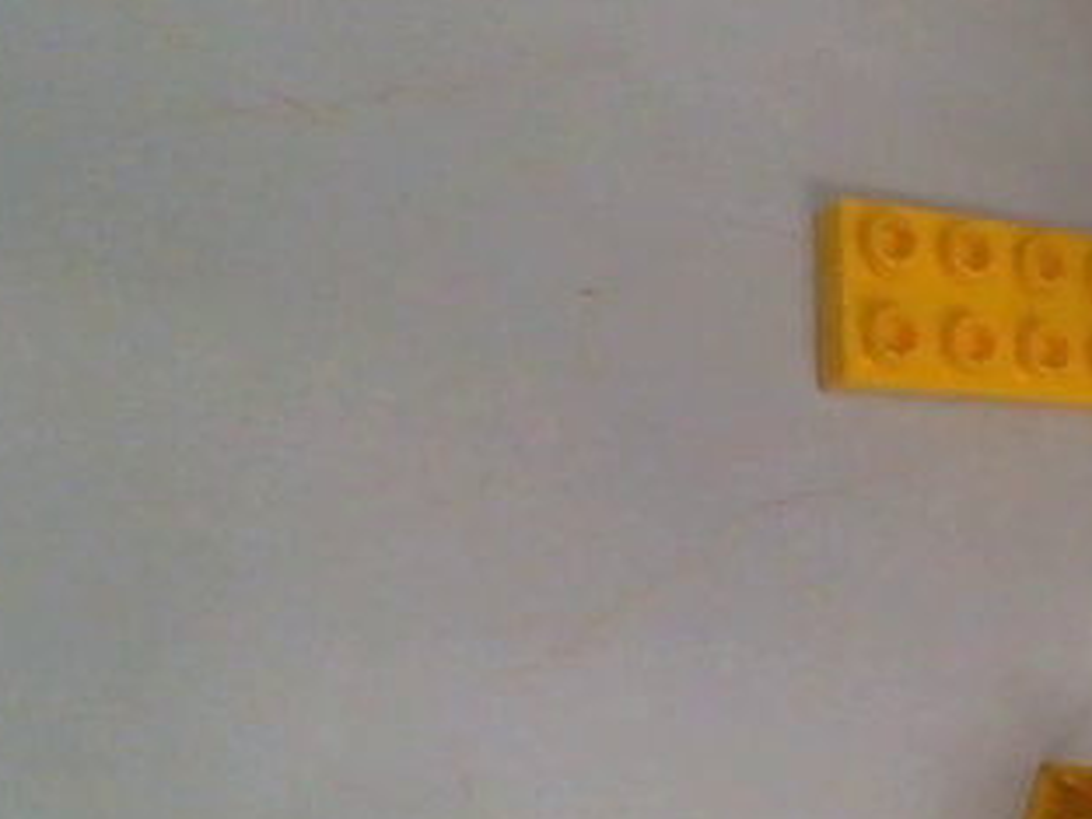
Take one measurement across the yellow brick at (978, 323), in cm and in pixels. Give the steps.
True size ~ 3.2 cm
Opposite edges: (974, 398), (985, 220)
Apparent size = sqrt((985 - 974)**2 + (398 - 220)**2) = 178 px
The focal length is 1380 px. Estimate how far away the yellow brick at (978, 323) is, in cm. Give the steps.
Depth = focal length * true size / apparent size = 1380 * 3.2 / 178 = 24.8 cm
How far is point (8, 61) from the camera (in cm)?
18.6
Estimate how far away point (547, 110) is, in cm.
22.0
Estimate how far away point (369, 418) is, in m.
0.204
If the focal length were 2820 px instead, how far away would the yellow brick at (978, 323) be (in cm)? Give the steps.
Depth = focal length * true size / apparent size = 2820 * 3.2 / 178 = 50.7 cm
